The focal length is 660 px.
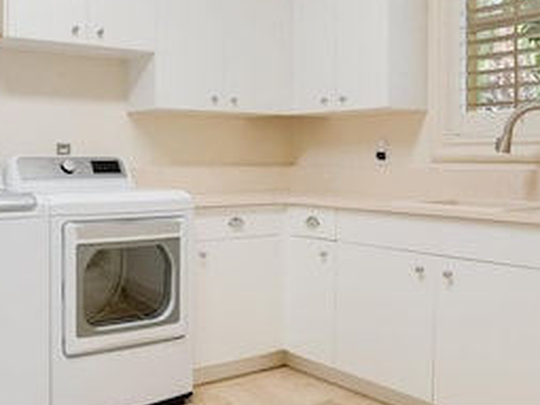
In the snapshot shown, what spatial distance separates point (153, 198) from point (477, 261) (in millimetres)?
1302

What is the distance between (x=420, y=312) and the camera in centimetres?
287

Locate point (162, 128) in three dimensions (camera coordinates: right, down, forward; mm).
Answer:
(-619, -422, 3676)

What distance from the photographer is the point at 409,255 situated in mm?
2896

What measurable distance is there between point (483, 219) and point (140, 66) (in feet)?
6.01

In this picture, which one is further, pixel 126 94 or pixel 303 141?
pixel 303 141

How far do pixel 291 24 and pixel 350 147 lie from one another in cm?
80

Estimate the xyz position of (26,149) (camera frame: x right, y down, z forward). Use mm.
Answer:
(-1213, -263, 3138)

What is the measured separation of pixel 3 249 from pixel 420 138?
2.22 metres

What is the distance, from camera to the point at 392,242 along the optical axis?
9.71 feet

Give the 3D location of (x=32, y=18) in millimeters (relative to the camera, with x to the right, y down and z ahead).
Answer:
(-1074, -835, 2830)

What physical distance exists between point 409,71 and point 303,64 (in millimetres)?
607

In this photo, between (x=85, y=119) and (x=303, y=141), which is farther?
(x=303, y=141)

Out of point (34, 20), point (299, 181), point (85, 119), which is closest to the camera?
point (34, 20)

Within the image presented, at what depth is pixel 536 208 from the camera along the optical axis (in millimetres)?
2909

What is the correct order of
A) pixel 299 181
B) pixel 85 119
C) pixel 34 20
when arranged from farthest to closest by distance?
pixel 299 181 → pixel 85 119 → pixel 34 20

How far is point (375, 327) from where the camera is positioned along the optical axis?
10.0 ft

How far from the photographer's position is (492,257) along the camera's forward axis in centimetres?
263

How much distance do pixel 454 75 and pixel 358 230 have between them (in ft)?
3.24

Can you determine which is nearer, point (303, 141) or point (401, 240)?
point (401, 240)

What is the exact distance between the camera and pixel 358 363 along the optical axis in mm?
3127

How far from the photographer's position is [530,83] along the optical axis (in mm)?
3175

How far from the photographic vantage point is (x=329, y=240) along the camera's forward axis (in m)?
3.24
